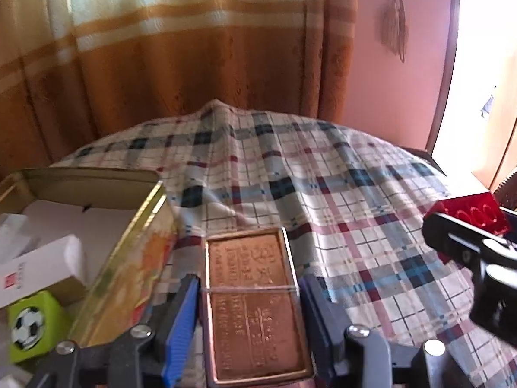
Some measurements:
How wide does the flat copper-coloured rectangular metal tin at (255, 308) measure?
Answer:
4.1 centimetres
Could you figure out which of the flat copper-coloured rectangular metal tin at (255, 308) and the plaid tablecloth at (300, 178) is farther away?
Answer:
the plaid tablecloth
